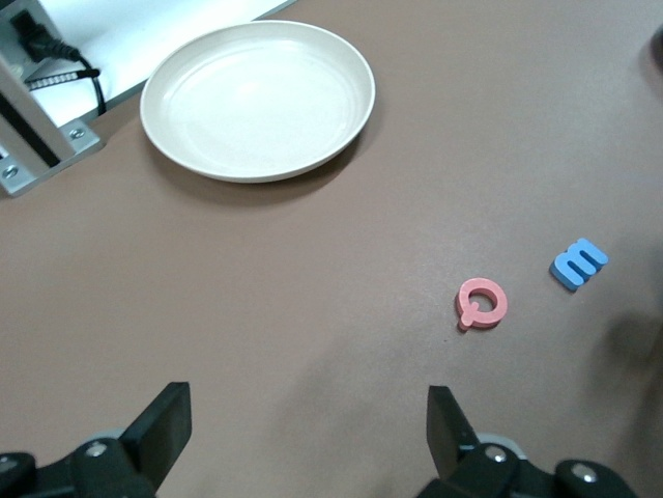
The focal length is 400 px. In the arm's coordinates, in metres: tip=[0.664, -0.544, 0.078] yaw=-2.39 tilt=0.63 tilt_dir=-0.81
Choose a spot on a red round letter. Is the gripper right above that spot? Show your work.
Red round letter: at (482, 304)
Going straight down, the gripper lands at: (319, 432)
Error right in the picture ~ 0.109 m
Error up in the picture ~ 0.077 m
Picture right, in the arm's axes = (cos(yaw), sin(yaw)) = (cos(-2.39), sin(-2.39)) = (-0.731, -0.683)
Picture up, in the arm's axes = (-sin(yaw), cos(yaw)) = (0.683, -0.731)
Move = error right * picture right + error up * picture up = 0.109 * (-0.731, -0.683) + 0.077 * (0.683, -0.731) = (-0.027, -0.131) m
Target = tip + move = (0.664, -0.544) + (-0.027, -0.131) = (0.637, -0.675) m
Length of the move = sqrt((-0.027)**2 + (-0.131)**2) = 0.134 m
Lined up (within 0.02 m)? 0.134 >= 0.02, so no
